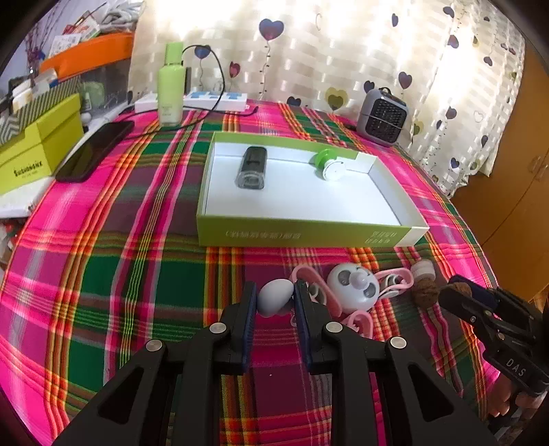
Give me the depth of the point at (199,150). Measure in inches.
That's 10.1 inches.

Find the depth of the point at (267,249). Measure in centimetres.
Maybe 17.6 centimetres.

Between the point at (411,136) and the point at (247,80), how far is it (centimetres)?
~55.2 centimetres

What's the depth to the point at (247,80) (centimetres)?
Roughly 44.8 centimetres from the viewpoint.

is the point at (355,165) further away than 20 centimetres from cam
yes

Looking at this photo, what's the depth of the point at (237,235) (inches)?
6.3 inches or so.

